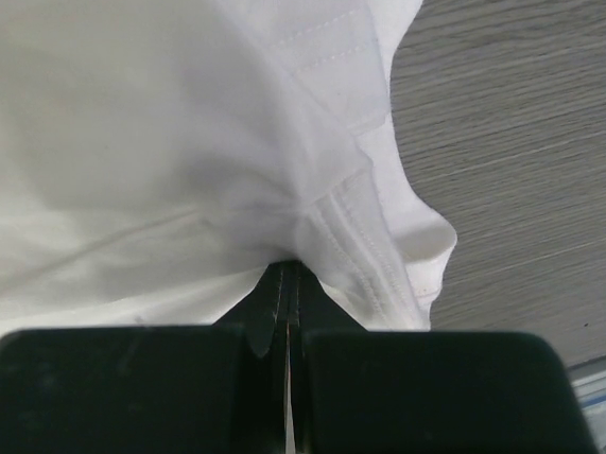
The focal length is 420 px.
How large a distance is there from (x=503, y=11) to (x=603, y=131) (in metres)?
0.07

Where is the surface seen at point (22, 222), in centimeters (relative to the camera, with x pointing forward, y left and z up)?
(11.1, 7.6, 0.1)

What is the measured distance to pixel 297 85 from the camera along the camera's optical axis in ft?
0.33

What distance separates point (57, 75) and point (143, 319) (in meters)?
0.09

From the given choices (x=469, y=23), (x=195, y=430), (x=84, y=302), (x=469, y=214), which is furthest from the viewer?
(x=469, y=214)

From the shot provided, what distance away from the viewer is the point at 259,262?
14.2cm

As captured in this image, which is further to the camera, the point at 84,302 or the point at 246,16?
the point at 84,302

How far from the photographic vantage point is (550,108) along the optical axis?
13.9cm

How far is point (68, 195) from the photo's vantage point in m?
0.11

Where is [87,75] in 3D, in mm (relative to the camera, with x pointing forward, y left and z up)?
(92, 49, 34)

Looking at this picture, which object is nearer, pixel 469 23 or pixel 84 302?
pixel 469 23

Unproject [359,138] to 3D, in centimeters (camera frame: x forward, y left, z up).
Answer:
(12.1, -1.6, 2.6)

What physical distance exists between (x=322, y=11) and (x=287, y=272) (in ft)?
0.23

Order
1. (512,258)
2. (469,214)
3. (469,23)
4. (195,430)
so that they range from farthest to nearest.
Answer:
1. (512,258)
2. (469,214)
3. (469,23)
4. (195,430)

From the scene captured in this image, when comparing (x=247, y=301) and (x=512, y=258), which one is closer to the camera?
(x=247, y=301)

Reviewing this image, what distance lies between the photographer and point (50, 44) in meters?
0.09

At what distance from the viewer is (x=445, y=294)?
199 mm

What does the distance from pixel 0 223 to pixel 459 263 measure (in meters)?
0.17

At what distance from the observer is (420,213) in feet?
0.50

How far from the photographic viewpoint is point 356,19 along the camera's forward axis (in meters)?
0.10

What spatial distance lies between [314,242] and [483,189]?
2.77 inches

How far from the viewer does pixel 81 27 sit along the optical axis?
0.277 feet

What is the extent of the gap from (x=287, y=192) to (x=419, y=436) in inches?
3.64
